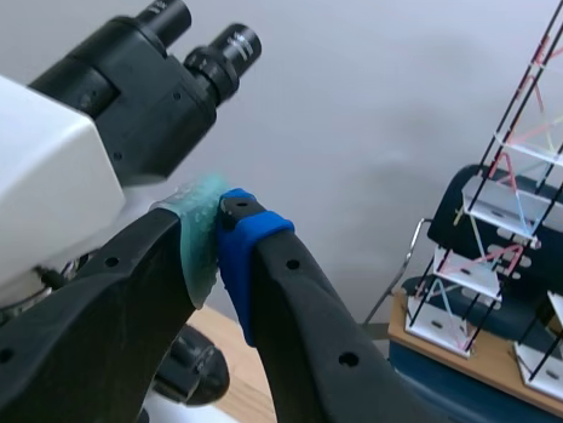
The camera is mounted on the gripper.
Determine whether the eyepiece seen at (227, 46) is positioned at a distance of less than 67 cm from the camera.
Yep.
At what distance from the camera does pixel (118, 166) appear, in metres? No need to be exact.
0.22 m.
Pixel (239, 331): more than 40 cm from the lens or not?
Yep.
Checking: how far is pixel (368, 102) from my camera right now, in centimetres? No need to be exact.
122 cm.
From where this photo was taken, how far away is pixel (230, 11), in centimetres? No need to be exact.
102 cm.
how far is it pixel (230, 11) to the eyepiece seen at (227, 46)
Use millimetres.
815 mm.
